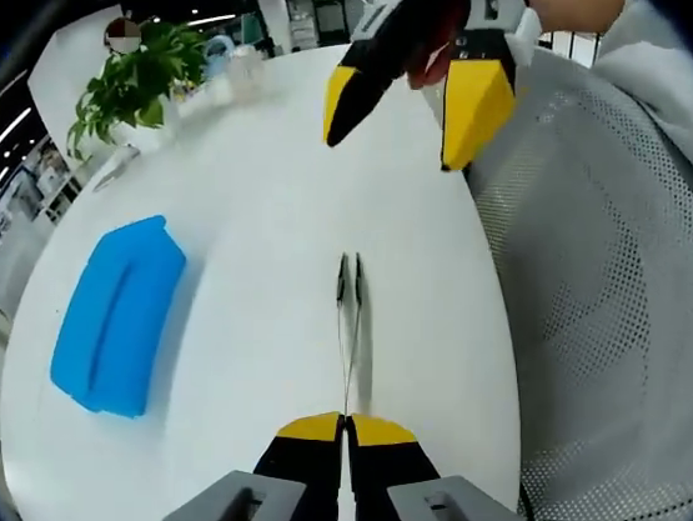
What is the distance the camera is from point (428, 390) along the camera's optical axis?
13.3 centimetres

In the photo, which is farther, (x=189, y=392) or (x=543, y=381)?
(x=189, y=392)

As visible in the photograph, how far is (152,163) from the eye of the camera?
1.412 ft

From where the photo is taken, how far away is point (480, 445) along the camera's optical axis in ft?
0.353

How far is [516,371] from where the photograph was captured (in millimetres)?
139

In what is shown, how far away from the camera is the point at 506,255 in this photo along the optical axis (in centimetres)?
18.7

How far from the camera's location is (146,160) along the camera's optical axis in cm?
45.8

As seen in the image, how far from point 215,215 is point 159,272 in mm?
95

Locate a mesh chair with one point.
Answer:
[607,310]

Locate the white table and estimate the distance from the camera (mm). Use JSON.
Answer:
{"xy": [272, 199], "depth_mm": 255}

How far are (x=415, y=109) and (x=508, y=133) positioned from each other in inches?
7.57

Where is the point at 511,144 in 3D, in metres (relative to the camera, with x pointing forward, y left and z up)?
(0.200, -0.156, 0.116)

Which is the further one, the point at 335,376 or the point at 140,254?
the point at 140,254

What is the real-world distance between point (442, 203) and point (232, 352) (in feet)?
0.682

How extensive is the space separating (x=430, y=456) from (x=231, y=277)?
0.192 metres

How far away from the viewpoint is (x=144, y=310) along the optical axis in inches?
6.36

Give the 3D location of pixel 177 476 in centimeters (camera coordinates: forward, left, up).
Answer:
(10.8, 12.0, -14.7)

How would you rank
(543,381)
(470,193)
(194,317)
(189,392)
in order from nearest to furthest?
1. (543,381)
2. (189,392)
3. (194,317)
4. (470,193)

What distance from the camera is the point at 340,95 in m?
0.123

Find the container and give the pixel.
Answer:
[116,317]
